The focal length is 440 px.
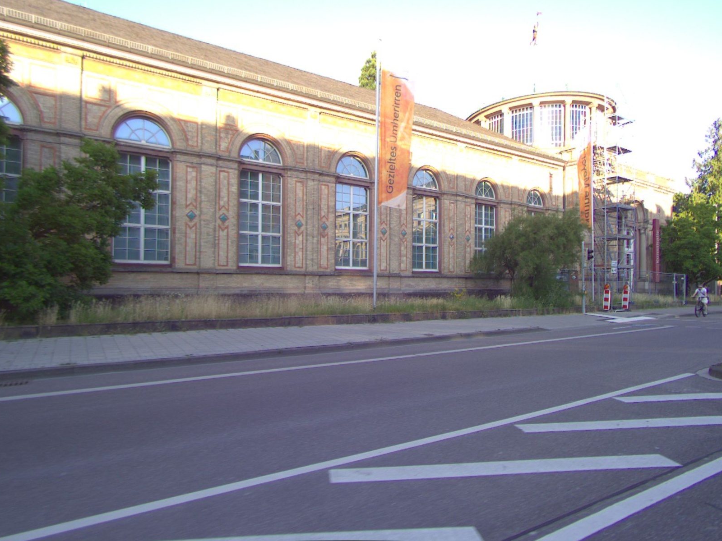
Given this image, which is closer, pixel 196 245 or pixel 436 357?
pixel 436 357

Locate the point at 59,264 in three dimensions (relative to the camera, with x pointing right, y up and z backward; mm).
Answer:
(-7769, 139, -11296)

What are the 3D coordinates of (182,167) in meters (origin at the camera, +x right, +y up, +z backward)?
(-7.32, 4.06, -18.12)

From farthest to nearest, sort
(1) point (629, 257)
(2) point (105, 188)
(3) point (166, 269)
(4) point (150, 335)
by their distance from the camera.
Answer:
(1) point (629, 257), (3) point (166, 269), (2) point (105, 188), (4) point (150, 335)

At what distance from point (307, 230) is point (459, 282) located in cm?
1033

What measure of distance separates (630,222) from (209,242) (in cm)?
3407

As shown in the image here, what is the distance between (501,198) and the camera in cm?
2882

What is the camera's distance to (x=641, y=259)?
37043 mm

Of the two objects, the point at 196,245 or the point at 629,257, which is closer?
the point at 196,245

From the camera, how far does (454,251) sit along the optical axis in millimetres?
26494

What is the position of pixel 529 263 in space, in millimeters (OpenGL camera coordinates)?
(8323, 347, -22105)

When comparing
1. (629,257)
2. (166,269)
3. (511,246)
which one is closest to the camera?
(166,269)

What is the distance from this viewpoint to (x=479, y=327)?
14.2 m

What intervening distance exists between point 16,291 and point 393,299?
1384cm

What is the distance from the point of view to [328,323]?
14.4m

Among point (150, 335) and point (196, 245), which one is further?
point (196, 245)

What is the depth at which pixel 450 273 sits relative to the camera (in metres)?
26.3

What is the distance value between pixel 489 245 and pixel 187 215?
1558cm

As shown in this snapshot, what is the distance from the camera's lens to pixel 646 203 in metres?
38.7

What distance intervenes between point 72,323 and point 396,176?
11.4 metres

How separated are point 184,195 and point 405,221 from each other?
11663 mm

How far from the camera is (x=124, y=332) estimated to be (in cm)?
1129

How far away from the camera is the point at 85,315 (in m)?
11.5
